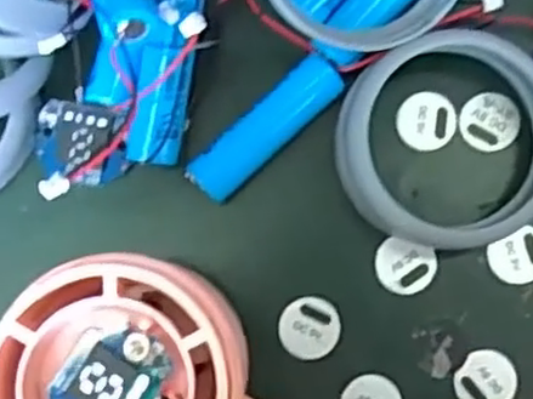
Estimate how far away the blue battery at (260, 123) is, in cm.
23.1
